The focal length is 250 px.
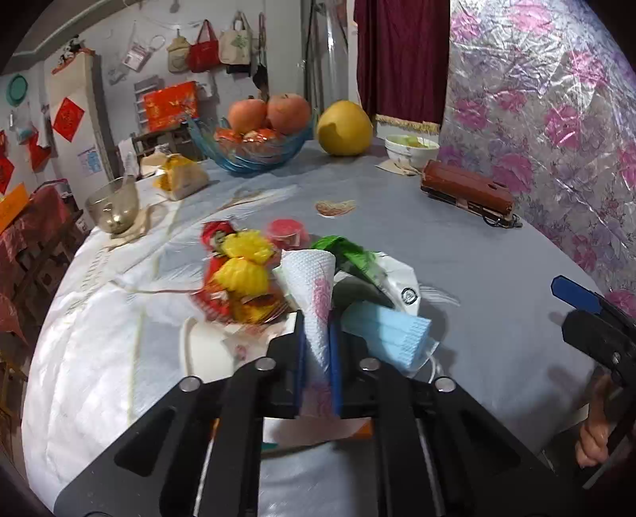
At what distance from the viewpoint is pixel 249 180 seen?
42.8cm

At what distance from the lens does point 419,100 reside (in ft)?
2.123

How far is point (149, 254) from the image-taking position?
0.270m

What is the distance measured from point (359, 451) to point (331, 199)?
31.5 centimetres

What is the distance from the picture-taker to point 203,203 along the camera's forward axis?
0.371 m

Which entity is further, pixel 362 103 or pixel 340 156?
pixel 362 103

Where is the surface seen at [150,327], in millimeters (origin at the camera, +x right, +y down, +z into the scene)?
(-158, 68, 185)

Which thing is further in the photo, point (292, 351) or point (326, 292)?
point (326, 292)

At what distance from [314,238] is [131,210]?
0.311 m

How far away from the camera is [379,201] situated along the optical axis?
1.145ft

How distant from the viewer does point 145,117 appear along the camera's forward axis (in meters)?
1.462

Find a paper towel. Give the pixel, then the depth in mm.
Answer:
(312, 294), 114 mm

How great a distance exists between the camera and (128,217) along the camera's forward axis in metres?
0.313

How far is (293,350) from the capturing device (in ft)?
0.285

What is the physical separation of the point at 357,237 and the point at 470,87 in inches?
21.47

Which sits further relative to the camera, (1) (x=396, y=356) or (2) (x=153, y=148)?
(2) (x=153, y=148)

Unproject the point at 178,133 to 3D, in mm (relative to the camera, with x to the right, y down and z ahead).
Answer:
(-1109, -966, 1535)

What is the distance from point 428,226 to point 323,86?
222.4cm
